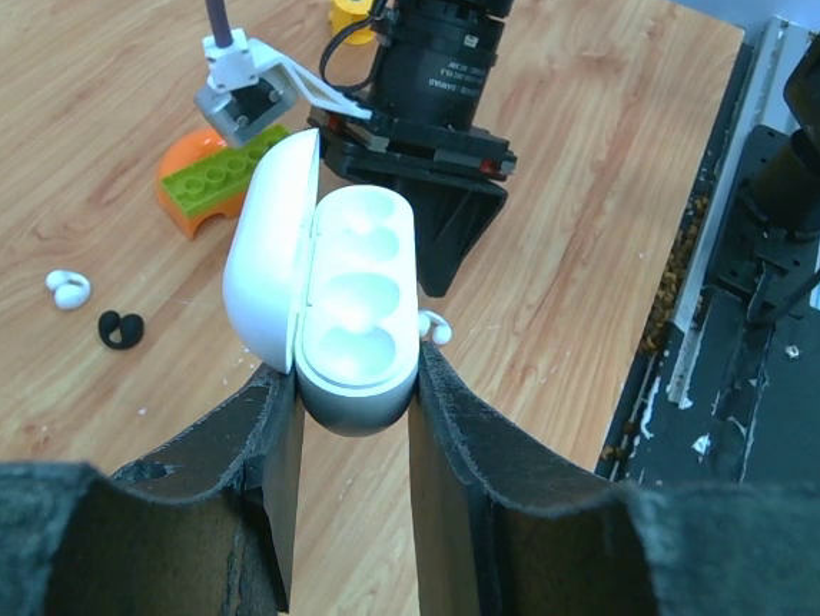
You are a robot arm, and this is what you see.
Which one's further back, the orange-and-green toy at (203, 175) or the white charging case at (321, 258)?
My answer is the orange-and-green toy.
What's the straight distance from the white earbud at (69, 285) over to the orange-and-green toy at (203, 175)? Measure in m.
The distance is about 0.108 metres.
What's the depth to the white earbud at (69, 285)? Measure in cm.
About 36.7 centimetres.
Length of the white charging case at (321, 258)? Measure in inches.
Somewhere around 2.5 inches.
